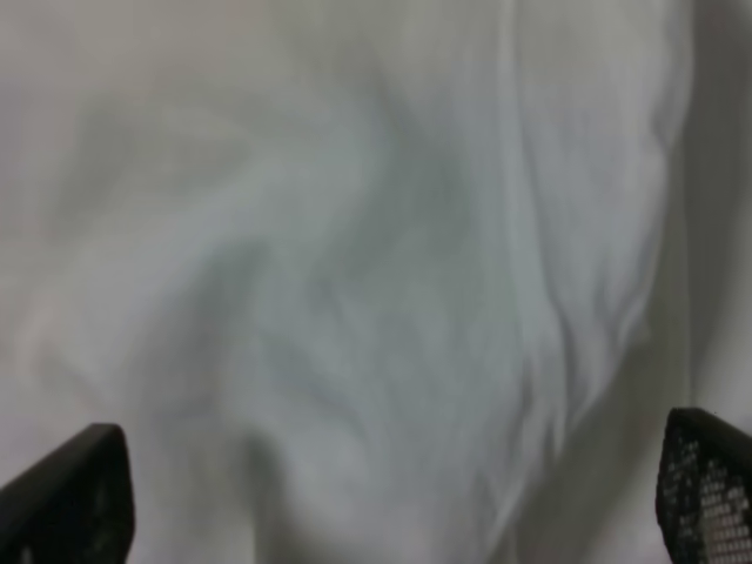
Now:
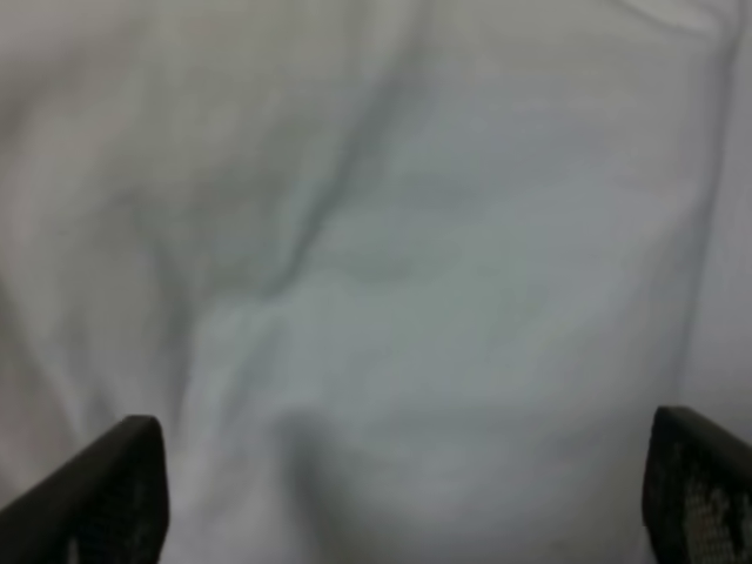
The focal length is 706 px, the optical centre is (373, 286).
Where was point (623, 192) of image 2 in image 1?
out of view
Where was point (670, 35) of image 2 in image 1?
out of view
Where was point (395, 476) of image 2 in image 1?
out of view
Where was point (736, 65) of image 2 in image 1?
out of view
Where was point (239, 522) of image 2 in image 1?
out of view
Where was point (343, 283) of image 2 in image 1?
out of view
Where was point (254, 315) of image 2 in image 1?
out of view
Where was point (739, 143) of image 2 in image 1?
out of view
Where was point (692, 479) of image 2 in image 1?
on the gripper
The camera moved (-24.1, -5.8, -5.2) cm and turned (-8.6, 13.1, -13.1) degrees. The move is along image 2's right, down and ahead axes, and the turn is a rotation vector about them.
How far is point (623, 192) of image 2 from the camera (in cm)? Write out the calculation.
In image 1: out of view, so can't triangulate
Depth ≈ 17.7 cm
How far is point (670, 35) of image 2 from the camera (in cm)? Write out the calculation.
In image 1: out of view, so can't triangulate
Depth ≈ 17.3 cm
